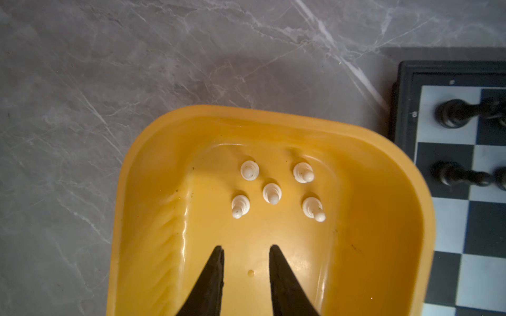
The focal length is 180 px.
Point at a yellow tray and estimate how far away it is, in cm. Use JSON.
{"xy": [359, 258], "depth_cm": 12.4}
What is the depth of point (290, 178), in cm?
14.9
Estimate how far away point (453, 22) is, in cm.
13.4
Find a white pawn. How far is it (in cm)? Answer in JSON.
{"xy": [311, 204], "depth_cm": 14.1}
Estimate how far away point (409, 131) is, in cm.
12.3
